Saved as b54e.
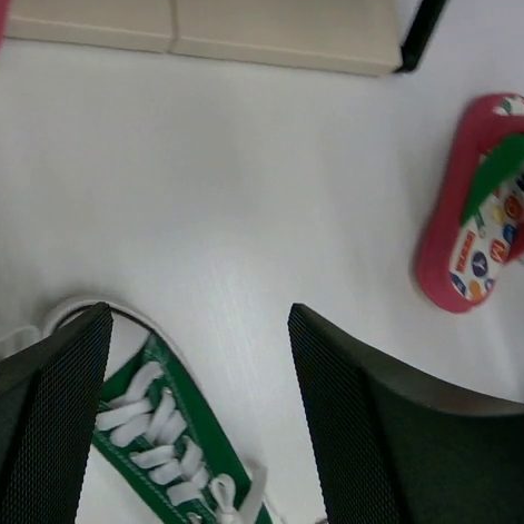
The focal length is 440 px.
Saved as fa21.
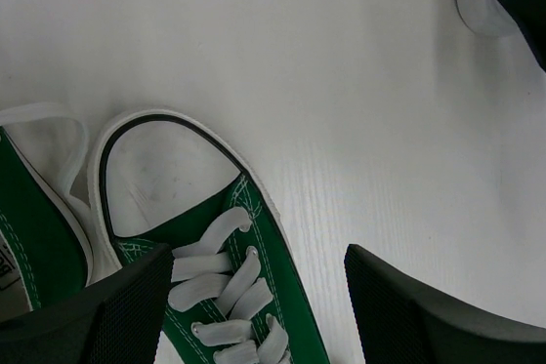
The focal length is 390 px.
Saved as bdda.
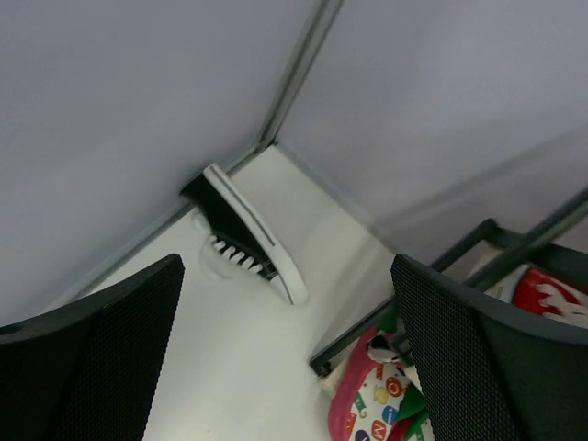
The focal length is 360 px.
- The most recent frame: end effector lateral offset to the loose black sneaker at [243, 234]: 67 mm to the left
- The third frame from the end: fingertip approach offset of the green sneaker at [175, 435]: 12 mm
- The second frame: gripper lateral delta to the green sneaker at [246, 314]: 6 mm to the left
